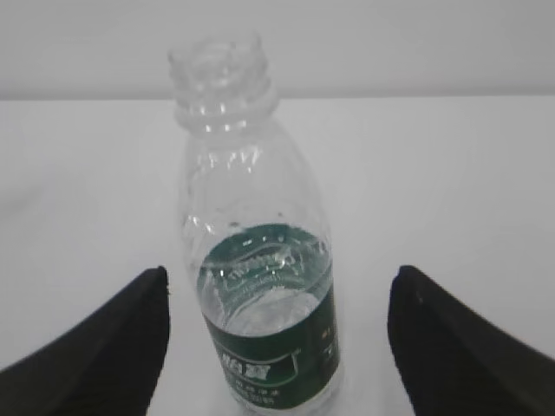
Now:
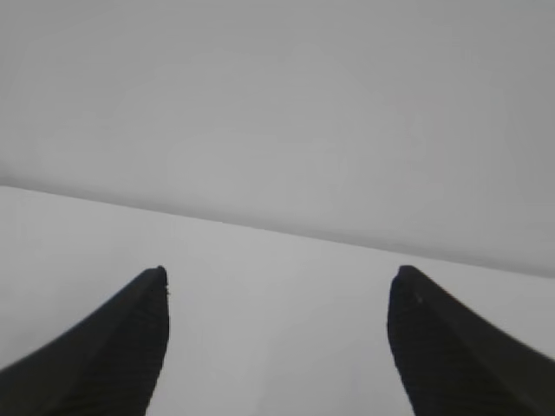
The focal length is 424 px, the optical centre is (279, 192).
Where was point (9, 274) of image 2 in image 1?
[19, 167]
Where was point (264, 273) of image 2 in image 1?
[310, 134]
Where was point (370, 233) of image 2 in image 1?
[436, 90]
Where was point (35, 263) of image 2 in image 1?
[48, 154]
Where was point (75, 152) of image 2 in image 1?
[82, 46]
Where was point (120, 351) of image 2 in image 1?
on the gripper
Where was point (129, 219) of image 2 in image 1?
[148, 105]
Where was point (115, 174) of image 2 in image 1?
[130, 68]
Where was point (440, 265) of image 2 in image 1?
[535, 103]
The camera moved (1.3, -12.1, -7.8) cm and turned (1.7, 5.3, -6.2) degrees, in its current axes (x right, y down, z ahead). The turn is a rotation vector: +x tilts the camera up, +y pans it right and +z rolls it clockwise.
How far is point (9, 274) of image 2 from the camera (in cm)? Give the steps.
Match in image 1: (19, 167)
Lens distortion: small
Without the rotation = (19, 167) rotated by (-1.7, -5.3, 6.2) degrees = (-34, 147)
Parallax in y = 147 − 274 = -127 px
Pixels from centre = 147 − 192 = -45 px
Depth = (focal length × move down − pixels from centre × move ahead) / parallax = (424 × (-12.1) − (-45) × (-7.8)) / (-127) = (-5130.4 − 351) / (-127) = -5481.4 / (-127) = 43.2 cm
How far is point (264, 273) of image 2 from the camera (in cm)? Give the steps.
Match in image 1: (310, 134)
Lens distortion: small
Without the rotation = (310, 134) rotated by (-1.7, -5.3, 6.2) degrees = (276, 148)
Parallax in y = 148 − 273 = -125 px
Pixels from centre = 148 − 192 = -44 px
Depth = (focal length × move down − pixels from centre × move ahead) / parallax = (424 × (-12.1) − (-44) × (-7.8)) / (-125) = (-5130.4 − 343.2) / (-125) = -5473.6 / (-125) = 43.8 cm
